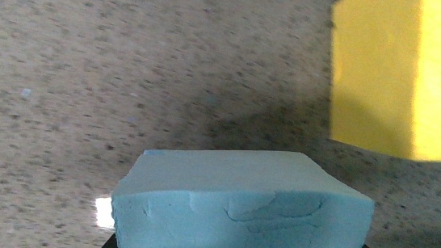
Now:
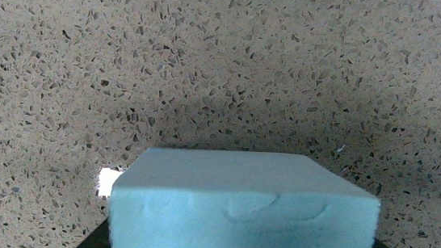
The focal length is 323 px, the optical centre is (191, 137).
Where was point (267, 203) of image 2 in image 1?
moved
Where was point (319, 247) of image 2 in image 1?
moved
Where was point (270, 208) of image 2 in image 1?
moved
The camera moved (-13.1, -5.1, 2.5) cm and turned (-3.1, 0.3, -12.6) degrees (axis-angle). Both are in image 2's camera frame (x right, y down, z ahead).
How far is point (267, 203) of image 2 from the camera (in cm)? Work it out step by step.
Match in image 1: it moved, so can't triangulate
Estimated depth ≈ 6.7 cm
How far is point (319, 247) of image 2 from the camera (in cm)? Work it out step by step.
Match in image 1: it moved, so can't triangulate
Estimated depth ≈ 6.7 cm
